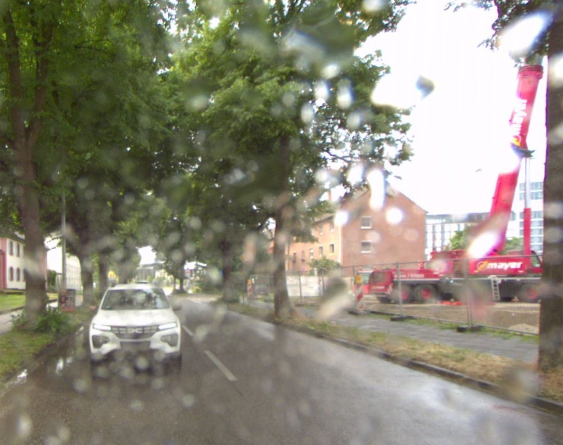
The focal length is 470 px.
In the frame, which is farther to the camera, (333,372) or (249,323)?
(249,323)

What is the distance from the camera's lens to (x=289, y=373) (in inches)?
337

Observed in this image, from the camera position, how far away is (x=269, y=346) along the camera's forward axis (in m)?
11.9

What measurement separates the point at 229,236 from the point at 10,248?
32.2 meters

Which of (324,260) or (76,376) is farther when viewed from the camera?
(324,260)

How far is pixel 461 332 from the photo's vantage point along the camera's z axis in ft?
47.1

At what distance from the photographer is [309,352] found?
11.5 metres

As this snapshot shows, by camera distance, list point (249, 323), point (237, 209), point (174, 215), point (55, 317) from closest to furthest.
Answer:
point (55, 317) → point (249, 323) → point (237, 209) → point (174, 215)

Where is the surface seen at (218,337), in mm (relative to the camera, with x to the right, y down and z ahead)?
(-1766, 3291, 13467)

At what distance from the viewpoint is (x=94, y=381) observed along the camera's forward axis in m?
7.13

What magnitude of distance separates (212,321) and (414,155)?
9.56 metres

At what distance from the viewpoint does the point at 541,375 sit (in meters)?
7.44

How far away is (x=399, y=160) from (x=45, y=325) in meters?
14.2

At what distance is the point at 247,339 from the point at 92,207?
12.2 metres

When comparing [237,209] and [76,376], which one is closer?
[76,376]

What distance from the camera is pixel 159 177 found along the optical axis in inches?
1418

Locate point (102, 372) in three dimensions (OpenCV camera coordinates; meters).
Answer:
(-3.15, 2.68, 7.80)

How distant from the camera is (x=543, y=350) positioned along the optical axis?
7.37 metres

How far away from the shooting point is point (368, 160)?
20339 millimetres

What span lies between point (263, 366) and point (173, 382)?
227cm

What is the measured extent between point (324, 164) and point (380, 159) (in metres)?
3.33

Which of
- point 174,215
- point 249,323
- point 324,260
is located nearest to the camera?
point 249,323

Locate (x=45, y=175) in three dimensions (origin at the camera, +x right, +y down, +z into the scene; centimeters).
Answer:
(-592, -129, 1117)
